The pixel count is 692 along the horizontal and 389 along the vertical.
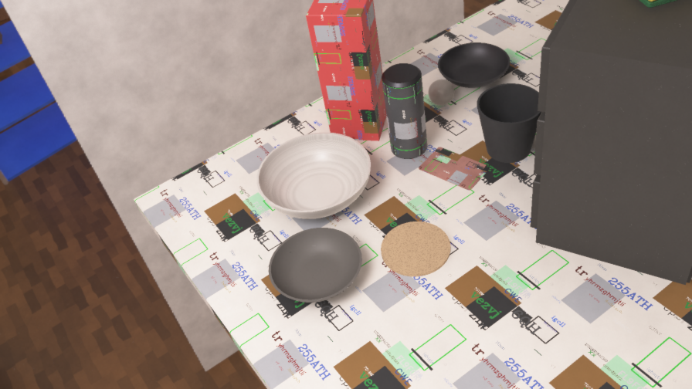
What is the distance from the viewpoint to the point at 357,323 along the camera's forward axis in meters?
0.801

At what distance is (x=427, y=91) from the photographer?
1092 mm

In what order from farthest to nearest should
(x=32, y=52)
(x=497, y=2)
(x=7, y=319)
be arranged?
1. (x=7, y=319)
2. (x=497, y=2)
3. (x=32, y=52)

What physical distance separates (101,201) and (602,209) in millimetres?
1976

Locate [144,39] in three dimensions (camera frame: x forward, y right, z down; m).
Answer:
(1.235, -0.361, -0.278)

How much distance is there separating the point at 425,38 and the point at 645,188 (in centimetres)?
102.0

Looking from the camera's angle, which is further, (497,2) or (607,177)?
(497,2)

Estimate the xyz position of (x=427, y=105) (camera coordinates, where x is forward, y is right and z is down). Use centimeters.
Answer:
(106.8, 12.7, -13.9)

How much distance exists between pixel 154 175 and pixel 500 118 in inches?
29.49

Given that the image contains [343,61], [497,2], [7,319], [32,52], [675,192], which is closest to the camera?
[675,192]

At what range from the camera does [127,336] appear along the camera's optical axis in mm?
1952

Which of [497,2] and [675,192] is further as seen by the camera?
[497,2]

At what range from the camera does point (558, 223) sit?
0.805 meters

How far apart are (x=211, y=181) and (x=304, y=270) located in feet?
0.787

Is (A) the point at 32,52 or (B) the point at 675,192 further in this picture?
(A) the point at 32,52

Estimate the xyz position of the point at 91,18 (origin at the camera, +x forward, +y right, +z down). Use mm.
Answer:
(1159, -429, -296)

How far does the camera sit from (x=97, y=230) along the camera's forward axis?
2.281 m

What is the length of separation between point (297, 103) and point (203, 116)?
22.8 centimetres

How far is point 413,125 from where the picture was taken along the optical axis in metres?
0.940

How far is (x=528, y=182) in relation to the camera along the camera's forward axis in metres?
0.920

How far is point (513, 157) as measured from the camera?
0.941 metres

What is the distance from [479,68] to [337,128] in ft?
0.869

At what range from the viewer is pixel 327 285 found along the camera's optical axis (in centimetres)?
84.2
